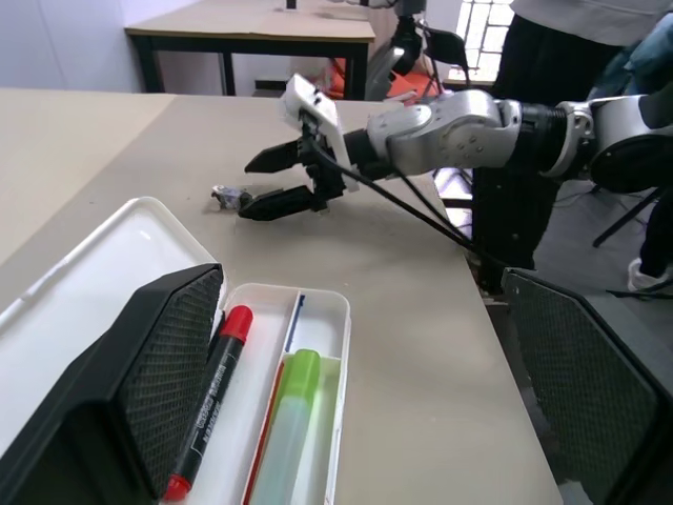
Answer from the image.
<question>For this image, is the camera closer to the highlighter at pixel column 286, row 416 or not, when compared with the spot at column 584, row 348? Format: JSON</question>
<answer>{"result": false}</answer>
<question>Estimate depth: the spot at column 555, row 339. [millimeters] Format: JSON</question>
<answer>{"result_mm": 81}</answer>
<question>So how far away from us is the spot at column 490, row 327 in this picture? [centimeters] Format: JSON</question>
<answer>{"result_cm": 29.6}</answer>
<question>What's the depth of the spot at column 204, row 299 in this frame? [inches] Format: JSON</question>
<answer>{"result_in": 3.6}</answer>
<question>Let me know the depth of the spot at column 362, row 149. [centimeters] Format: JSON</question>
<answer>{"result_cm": 36.6}</answer>
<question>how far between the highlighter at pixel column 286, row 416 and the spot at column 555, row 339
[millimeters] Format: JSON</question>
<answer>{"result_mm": 173}</answer>
